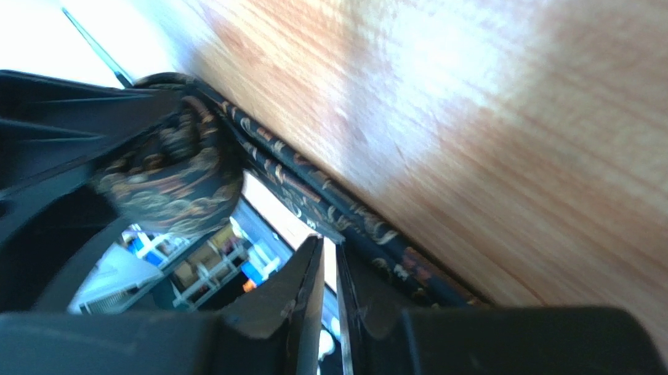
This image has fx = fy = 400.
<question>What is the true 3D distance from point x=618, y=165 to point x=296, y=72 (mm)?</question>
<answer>Approximately 65mm.</answer>
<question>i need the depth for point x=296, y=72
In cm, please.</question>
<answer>Approximately 8.8cm.</answer>
